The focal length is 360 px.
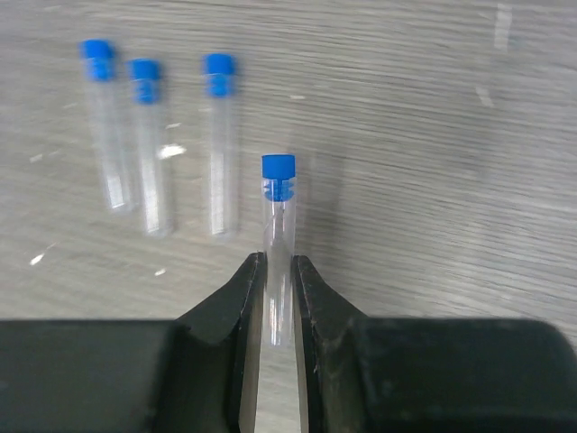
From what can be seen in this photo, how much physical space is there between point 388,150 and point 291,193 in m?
0.051

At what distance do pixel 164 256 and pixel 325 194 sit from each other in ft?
0.295

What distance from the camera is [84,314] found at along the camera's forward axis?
0.201 metres

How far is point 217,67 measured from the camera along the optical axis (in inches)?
6.08

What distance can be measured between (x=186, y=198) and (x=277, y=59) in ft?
0.259

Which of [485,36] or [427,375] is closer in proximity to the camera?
[427,375]

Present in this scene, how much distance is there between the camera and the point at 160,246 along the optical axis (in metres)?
0.184

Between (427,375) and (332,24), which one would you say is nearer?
(427,375)

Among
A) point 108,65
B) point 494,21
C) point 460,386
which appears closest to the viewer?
point 460,386

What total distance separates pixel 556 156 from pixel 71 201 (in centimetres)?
23.2

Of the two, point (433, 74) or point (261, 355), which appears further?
point (261, 355)

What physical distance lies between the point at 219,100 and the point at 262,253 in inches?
2.99

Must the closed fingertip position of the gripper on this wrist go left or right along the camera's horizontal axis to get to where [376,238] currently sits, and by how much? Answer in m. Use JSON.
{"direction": "right", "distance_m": 0.044}

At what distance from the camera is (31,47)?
18.6 centimetres

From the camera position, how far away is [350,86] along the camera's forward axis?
153 mm

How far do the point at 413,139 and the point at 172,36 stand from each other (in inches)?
4.80

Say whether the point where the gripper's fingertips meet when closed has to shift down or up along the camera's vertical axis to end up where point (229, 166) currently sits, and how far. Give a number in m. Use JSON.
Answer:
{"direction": "up", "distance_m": 0.044}

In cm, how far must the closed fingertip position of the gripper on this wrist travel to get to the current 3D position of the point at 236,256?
3.4

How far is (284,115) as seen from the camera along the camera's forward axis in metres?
0.161

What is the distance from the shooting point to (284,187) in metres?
0.131

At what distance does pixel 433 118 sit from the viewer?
0.148 m

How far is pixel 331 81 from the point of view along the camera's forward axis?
155mm

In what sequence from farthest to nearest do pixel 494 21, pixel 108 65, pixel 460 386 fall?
pixel 108 65, pixel 494 21, pixel 460 386

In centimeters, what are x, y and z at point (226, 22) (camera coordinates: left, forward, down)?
(2.6, 16.1, -9.1)

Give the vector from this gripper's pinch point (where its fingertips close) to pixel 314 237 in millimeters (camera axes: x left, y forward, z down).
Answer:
(-16, 16, -10)

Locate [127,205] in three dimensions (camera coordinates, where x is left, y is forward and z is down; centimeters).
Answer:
(8.0, 18.2, -0.8)

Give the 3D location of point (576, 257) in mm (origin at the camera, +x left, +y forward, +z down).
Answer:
(-119, 143, 15)
